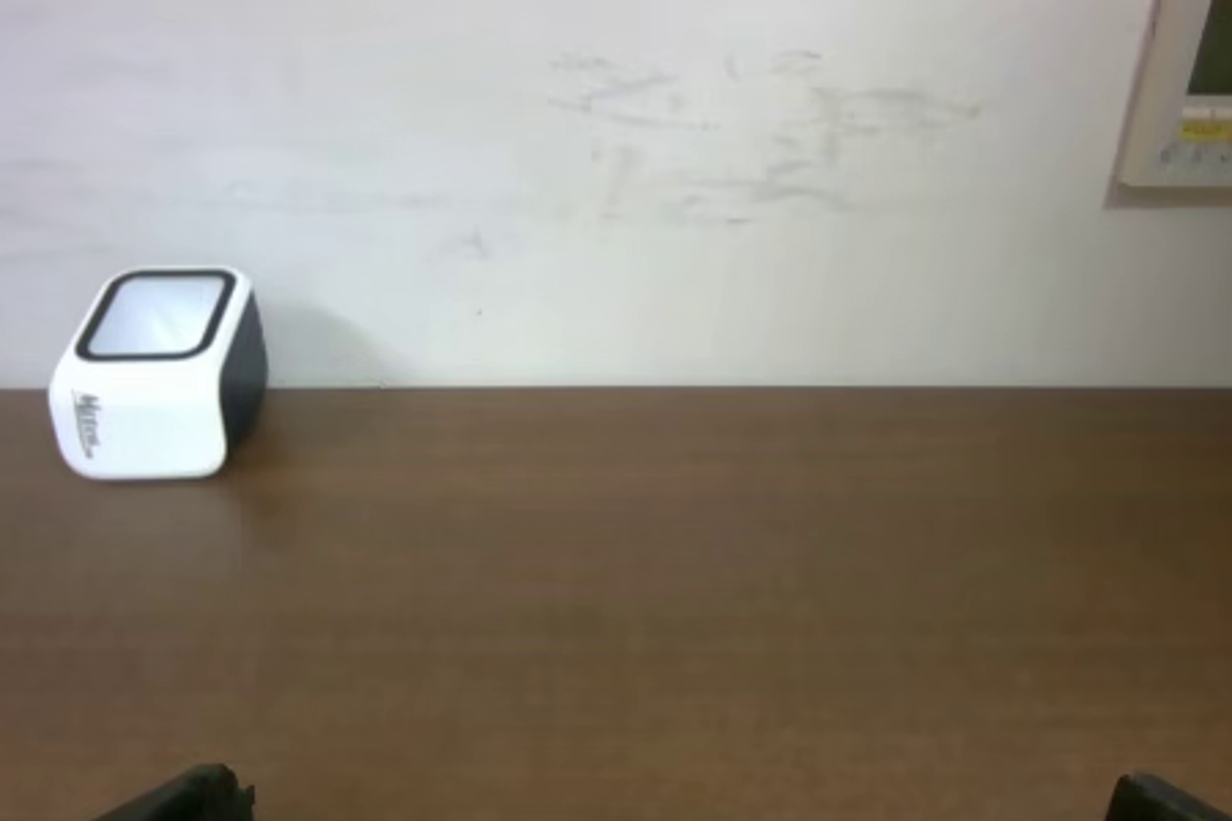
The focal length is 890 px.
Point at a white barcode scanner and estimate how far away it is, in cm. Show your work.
Position in the image: (160, 381)
Edges: (56, 373), (266, 373)
Apparent span = 266 - 56 = 210 px
Physical span ~ 11.6 cm
Depth = focal length * physical span / apparent span = 890 * 11.6 / 210 = 49.2 cm
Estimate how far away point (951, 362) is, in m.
0.654
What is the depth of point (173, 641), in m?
0.381
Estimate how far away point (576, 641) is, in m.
0.389
